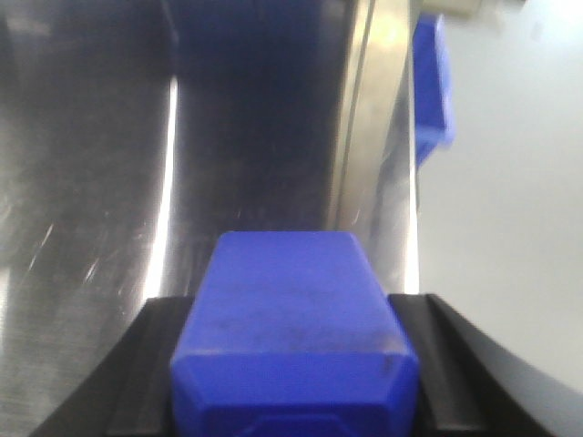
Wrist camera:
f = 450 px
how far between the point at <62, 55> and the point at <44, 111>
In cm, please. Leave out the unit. 5.4
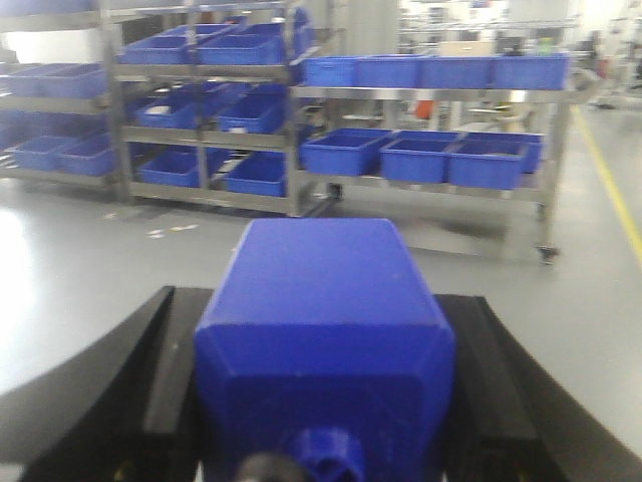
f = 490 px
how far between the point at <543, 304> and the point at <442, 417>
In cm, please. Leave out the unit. 228.6
